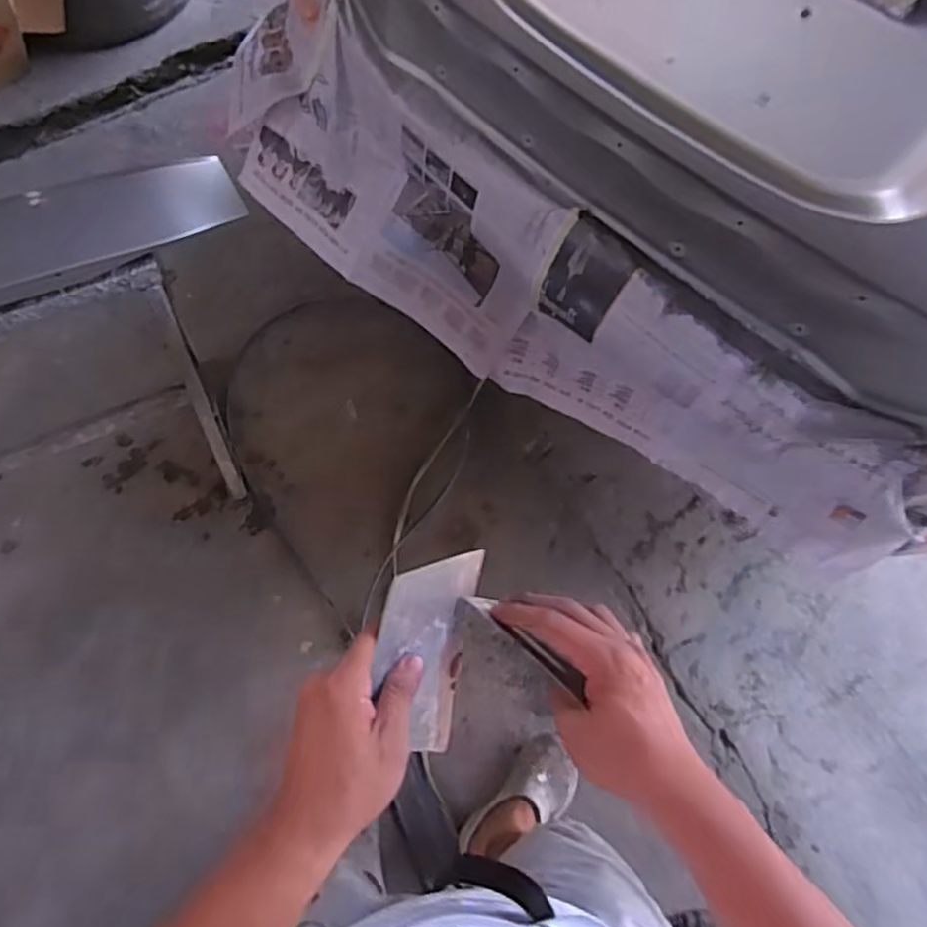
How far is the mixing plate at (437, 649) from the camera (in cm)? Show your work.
Edge pixels: (451, 556), (413, 752)
Real span ≈ 13.7 cm
Span in pixels = √((451 − 413)² + (752 − 556)²) = 200 px
Focal length ≈ 690 px
Distance = focal length × real span / span in pixels = 690 × 13.7 / 200 = 47.3 cm
